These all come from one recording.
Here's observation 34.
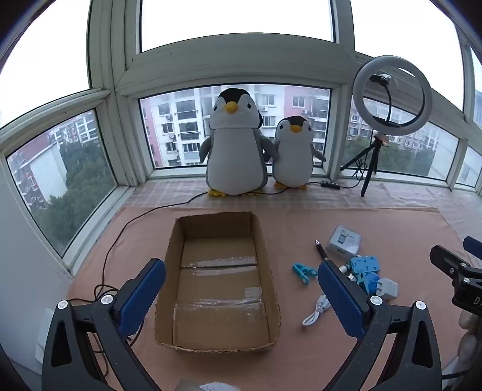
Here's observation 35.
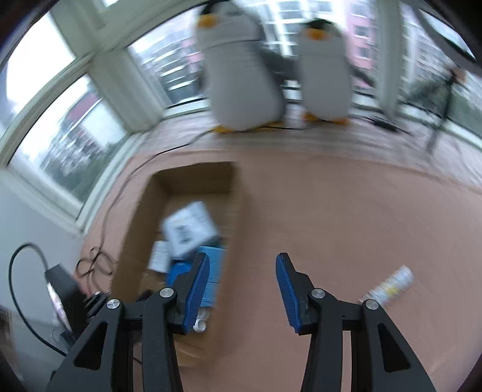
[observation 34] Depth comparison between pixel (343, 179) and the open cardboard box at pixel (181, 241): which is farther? pixel (343, 179)
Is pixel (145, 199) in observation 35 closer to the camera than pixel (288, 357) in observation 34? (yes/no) No.
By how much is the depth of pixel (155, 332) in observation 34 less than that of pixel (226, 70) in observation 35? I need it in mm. 77
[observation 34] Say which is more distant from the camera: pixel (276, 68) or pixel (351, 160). pixel (351, 160)
